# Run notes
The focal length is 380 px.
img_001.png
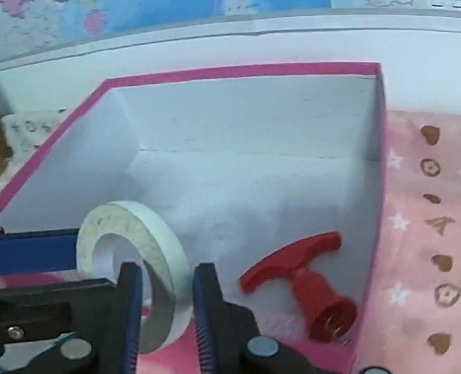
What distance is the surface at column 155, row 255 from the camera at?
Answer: Approximately 12.2 cm.
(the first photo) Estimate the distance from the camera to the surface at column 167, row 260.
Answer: 11.9 cm or so.
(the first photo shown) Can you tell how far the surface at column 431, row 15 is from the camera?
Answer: About 27.2 cm from the camera.
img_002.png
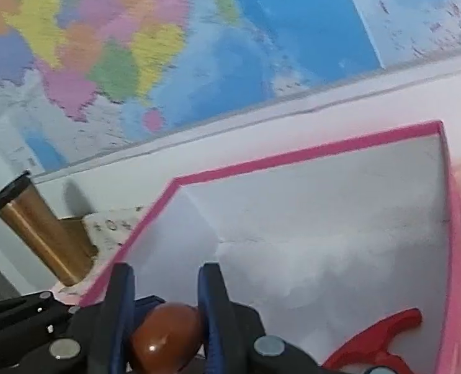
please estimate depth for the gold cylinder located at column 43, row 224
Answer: It's about 54.8 cm away.
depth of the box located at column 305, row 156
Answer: Approximately 33.5 cm.
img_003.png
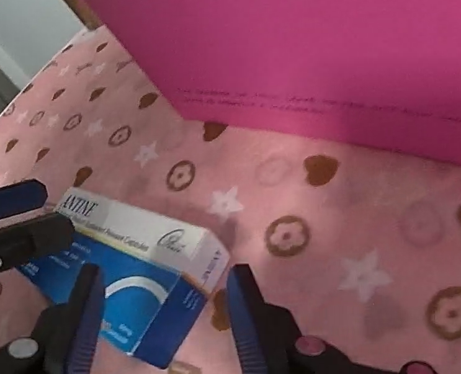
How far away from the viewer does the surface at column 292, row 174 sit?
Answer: Depth: 18.6 cm.
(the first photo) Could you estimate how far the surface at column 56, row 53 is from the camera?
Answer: The surface at column 56, row 53 sits about 46.1 cm away.
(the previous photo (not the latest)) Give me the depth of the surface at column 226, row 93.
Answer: Maybe 37.8 cm.
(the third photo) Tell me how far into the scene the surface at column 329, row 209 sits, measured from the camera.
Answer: Roughly 16.6 cm.
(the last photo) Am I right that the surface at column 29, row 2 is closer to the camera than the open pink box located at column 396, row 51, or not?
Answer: no
